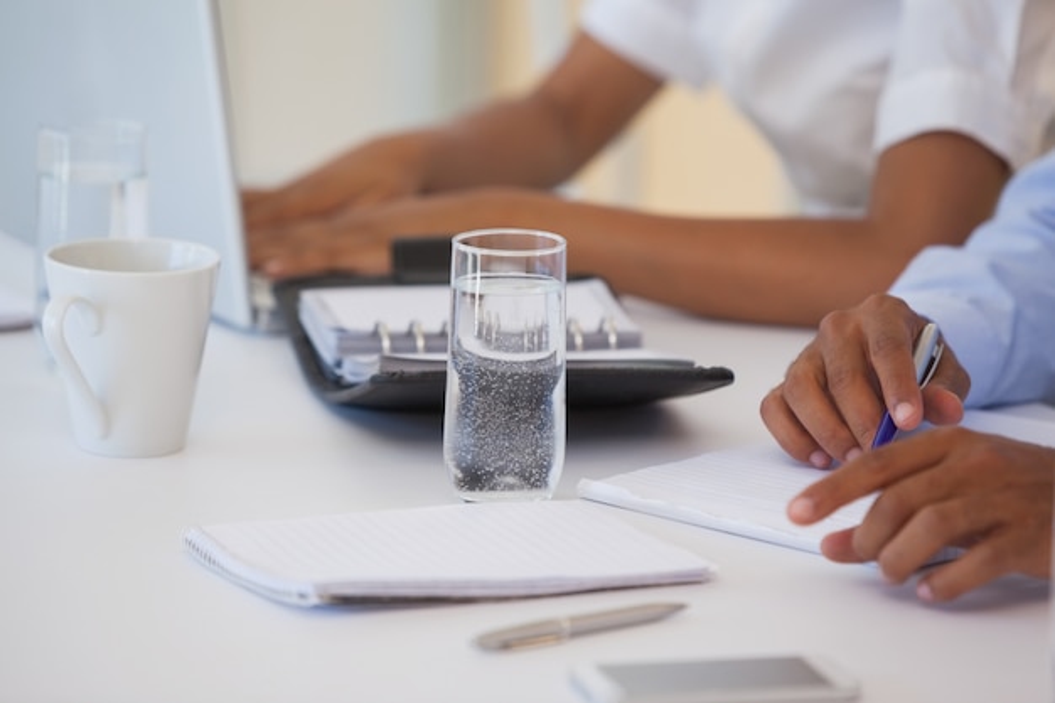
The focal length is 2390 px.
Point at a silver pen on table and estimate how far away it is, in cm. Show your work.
Position in the image: (573, 626)
Opposite edges: (477, 643), (685, 606)
Size in the image = sqrt((685 - 477)^2 + (643 - 606)^2) = 211 px
Physical size ≈ 8.7 cm
Distance = focal length * physical size / size in the image = 2390 * 8.7 / 211 = 98.5 cm
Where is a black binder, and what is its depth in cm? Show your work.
Position in the image: (433, 380)
Opposite edges: (285, 322), (730, 383)
Size in the image = sqrt((730 - 285)^2 + (383 - 322)^2) = 449 px
Physical size ≈ 23.1 cm
Distance = focal length * physical size / size in the image = 2390 * 23.1 / 449 = 123.0 cm
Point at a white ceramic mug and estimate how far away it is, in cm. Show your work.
Position in the image: (128, 338)
Opposite edges: (128, 456), (130, 240)
Size in the image = sqrt((130 - 128)^2 + (456 - 240)^2) = 216 px
Physical size ≈ 10.8 cm
Distance = focal length * physical size / size in the image = 2390 * 10.8 / 216 = 119.5 cm
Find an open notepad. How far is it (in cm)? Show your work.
Position in the image: (442, 552)
Opposite edges: (194, 552), (705, 562)
Size in the image = sqrt((705 - 194)^2 + (562 - 552)^2) = 511 px
Physical size ≈ 22.3 cm
Distance = focal length * physical size / size in the image = 2390 * 22.3 / 511 = 104.3 cm
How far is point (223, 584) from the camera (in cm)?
103.5
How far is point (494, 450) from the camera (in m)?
1.125
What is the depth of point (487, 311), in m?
1.113
